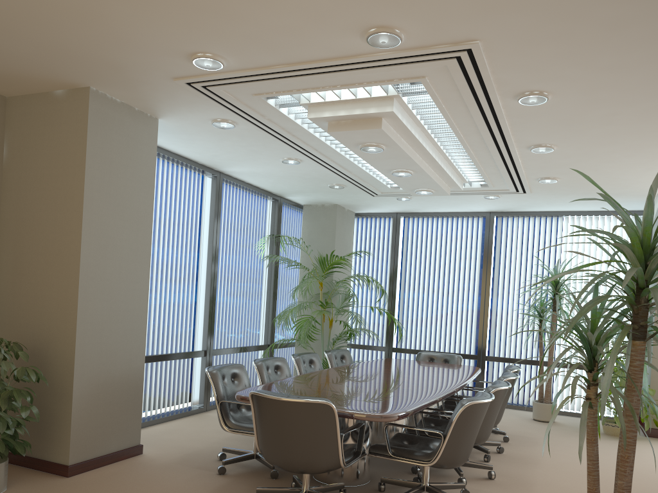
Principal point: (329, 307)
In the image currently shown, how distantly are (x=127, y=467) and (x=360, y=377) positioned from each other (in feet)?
7.52

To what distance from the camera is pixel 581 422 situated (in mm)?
1935

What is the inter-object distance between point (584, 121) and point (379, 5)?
93.5 inches

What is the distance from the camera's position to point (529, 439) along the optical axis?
263 inches

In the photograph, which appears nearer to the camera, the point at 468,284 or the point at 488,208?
the point at 488,208

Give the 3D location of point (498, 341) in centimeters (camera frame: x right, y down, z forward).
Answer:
(266, 55, 890)

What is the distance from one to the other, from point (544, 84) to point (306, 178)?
3.85 meters

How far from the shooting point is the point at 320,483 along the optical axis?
461 centimetres

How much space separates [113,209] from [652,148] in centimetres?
477

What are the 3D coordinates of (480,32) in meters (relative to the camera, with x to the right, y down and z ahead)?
(0.85, -1.54, 3.17)

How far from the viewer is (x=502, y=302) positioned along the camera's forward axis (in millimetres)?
8943

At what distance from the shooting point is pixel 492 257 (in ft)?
29.3

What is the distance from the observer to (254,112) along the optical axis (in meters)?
4.73

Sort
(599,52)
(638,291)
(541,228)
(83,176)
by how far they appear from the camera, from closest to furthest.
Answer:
(638,291) → (599,52) → (83,176) → (541,228)

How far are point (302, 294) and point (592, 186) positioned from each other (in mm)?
4507

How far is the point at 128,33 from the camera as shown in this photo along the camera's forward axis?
345cm

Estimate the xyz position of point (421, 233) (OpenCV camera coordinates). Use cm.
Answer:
(155, -122, 947)

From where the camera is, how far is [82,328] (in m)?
4.46

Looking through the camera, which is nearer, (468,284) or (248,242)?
(248,242)

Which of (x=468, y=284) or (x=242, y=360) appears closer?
(x=242, y=360)

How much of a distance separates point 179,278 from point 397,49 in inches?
165

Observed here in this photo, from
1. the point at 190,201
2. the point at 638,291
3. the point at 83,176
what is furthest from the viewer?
the point at 190,201

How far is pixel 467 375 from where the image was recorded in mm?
6316
